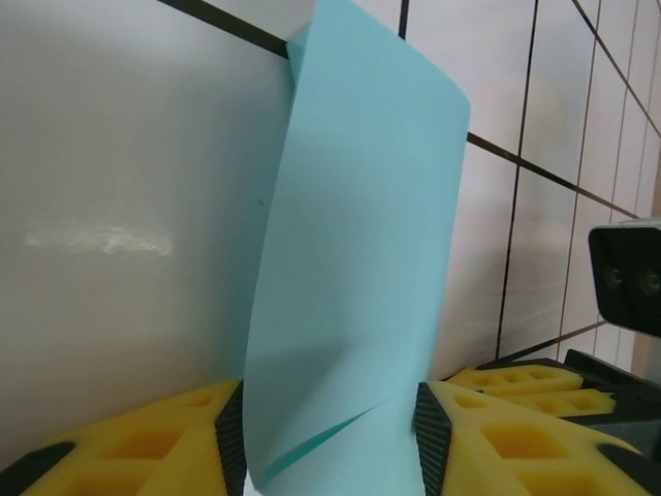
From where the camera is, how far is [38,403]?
70 mm

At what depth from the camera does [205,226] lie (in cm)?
8.8

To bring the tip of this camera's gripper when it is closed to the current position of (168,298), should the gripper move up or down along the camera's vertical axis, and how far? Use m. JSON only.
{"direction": "up", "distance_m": 0.024}

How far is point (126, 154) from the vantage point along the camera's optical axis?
76 millimetres

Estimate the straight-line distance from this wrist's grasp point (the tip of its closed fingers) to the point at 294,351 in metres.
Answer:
0.015

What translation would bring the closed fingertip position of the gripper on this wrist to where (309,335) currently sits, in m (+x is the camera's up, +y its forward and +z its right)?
(0.013, 0.010, -0.006)

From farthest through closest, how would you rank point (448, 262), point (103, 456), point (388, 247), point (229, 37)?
point (448, 262)
point (388, 247)
point (229, 37)
point (103, 456)

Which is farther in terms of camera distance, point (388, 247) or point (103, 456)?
point (388, 247)

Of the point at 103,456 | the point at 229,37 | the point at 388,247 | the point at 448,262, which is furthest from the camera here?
the point at 448,262

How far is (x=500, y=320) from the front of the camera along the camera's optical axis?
201mm

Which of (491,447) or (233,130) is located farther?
(233,130)

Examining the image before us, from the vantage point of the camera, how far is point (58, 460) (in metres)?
0.061

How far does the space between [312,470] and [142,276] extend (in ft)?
0.233

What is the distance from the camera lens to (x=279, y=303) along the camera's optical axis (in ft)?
0.318

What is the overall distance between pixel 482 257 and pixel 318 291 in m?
0.105

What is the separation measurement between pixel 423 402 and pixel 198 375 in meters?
0.050

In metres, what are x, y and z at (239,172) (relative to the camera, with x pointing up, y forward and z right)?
(0.018, 0.092, -0.020)

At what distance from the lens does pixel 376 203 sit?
0.383 ft

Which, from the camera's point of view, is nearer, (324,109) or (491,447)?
(491,447)

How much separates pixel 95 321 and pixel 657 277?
0.179m

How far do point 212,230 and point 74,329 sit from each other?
3.2 centimetres

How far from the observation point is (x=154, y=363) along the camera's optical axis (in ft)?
0.272

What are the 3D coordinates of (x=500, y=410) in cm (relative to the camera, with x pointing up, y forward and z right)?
(-2.9, 7.4, 3.2)

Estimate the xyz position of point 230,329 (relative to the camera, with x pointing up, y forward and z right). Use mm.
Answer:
(-18, 95, -23)

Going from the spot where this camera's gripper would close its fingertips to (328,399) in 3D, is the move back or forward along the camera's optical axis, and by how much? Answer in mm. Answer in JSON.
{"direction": "forward", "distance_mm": 18}

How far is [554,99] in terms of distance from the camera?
222mm
